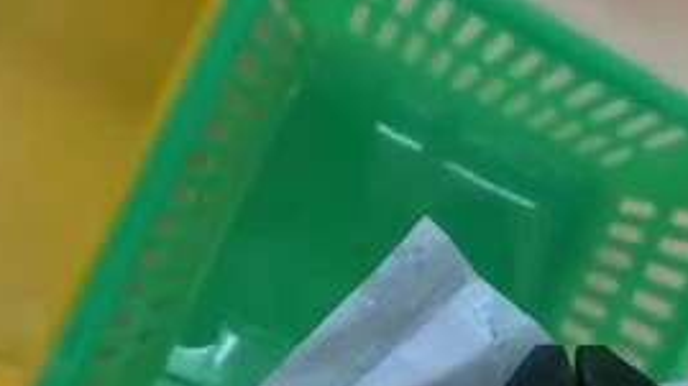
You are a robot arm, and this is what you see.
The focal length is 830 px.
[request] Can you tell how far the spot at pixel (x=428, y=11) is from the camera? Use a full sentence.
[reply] In this image, the depth of the spot at pixel (x=428, y=11) is roughly 174 mm.
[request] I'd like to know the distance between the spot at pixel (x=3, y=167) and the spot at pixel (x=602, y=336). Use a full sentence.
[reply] The spot at pixel (x=3, y=167) and the spot at pixel (x=602, y=336) sit about 146 mm from each other.
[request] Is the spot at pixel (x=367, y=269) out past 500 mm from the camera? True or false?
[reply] false
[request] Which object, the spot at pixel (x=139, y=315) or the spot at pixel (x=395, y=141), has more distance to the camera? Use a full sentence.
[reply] Of the spot at pixel (x=139, y=315) and the spot at pixel (x=395, y=141), the more distant from the viewpoint is the spot at pixel (x=395, y=141).
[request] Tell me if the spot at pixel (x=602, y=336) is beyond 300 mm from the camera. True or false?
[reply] false
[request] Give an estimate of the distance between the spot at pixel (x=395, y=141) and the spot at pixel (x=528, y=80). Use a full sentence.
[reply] As the crow flies, the spot at pixel (x=395, y=141) to the spot at pixel (x=528, y=80) is 44 mm.
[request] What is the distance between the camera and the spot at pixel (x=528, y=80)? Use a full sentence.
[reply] The range from the camera to the spot at pixel (x=528, y=80) is 184 mm.
